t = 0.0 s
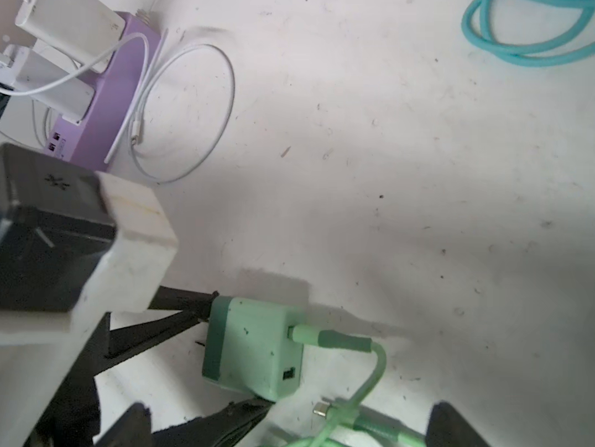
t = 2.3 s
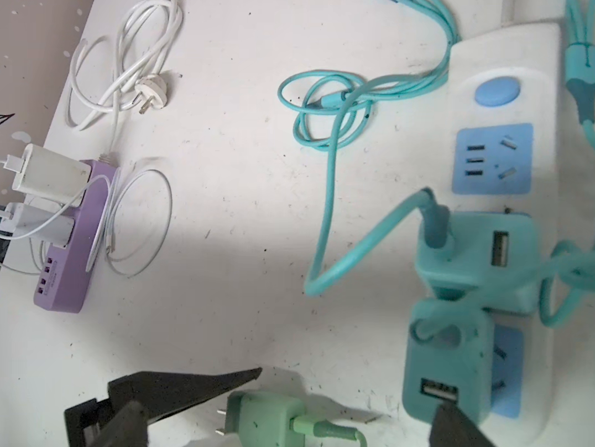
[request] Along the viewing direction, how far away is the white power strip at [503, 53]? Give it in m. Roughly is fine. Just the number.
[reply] 0.19
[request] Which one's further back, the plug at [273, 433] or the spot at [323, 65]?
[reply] spot at [323, 65]
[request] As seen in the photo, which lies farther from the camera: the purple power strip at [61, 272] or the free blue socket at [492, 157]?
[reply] purple power strip
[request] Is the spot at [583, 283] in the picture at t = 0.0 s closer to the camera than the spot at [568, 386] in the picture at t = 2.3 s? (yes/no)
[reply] Yes
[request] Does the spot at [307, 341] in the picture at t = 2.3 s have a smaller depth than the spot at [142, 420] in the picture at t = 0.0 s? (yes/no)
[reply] No
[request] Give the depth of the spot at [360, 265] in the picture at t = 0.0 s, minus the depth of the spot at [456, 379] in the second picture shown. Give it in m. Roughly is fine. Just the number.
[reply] 0.06
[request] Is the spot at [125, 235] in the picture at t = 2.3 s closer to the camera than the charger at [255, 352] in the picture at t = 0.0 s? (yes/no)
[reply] No
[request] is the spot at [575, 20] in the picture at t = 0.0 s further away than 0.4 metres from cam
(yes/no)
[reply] No
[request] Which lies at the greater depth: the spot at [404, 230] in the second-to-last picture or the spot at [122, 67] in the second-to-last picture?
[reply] spot at [122, 67] in the second-to-last picture
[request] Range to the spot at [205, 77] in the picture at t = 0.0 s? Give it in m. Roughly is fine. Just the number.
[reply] 0.28
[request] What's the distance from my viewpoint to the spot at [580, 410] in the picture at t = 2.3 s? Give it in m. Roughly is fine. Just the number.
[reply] 0.17
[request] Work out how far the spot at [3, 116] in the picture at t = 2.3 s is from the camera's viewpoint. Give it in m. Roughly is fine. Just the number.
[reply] 0.60
